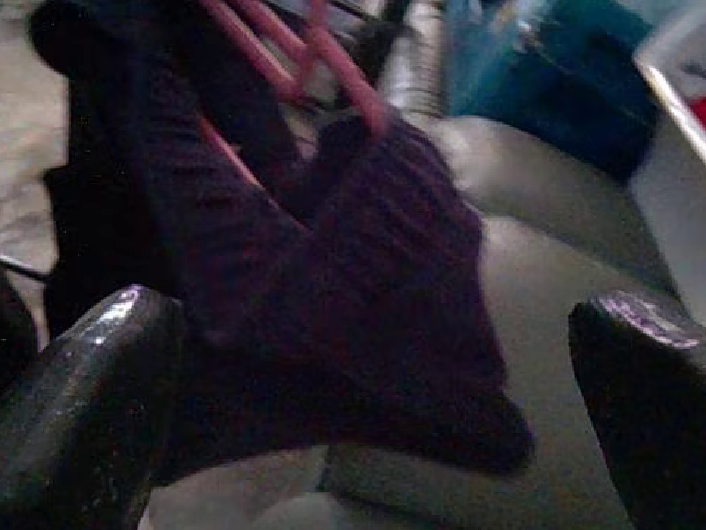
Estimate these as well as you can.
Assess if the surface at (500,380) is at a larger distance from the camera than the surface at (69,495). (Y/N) Y.
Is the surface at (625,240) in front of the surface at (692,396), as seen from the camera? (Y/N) N.
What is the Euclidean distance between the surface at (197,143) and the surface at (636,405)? 17.9 cm.
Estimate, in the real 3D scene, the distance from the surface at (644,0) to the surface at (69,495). 74.6 cm.
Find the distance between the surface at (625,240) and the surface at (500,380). 47.3 cm.
